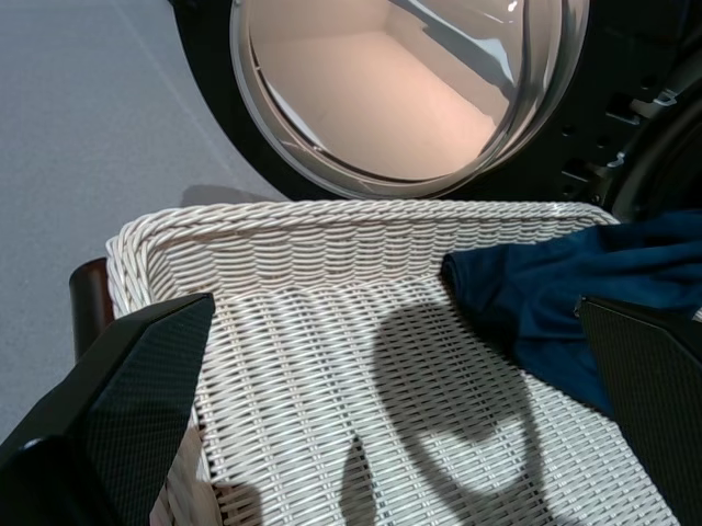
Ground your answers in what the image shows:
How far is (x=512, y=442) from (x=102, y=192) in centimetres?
67.5

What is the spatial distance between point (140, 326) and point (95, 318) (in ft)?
0.647

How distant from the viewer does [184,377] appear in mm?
92

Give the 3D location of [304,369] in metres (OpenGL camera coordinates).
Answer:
(-0.027, -0.064, -0.271)

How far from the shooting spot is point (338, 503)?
230 millimetres

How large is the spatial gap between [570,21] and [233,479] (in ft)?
1.231

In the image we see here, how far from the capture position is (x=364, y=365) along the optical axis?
0.289 meters

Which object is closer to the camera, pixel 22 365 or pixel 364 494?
pixel 364 494

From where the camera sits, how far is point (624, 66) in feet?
1.064

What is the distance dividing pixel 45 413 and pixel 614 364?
10.7 centimetres

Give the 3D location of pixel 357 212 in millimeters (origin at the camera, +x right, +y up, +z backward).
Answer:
(6, 38, -296)

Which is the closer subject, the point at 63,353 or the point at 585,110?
the point at 585,110

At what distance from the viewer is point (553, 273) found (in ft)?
1.203

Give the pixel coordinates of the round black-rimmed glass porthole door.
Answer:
(407, 88)

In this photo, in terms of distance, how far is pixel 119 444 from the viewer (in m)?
0.068

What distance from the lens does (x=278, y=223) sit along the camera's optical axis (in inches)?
10.46

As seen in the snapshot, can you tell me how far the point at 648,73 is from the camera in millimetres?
325

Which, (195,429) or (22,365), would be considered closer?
(195,429)
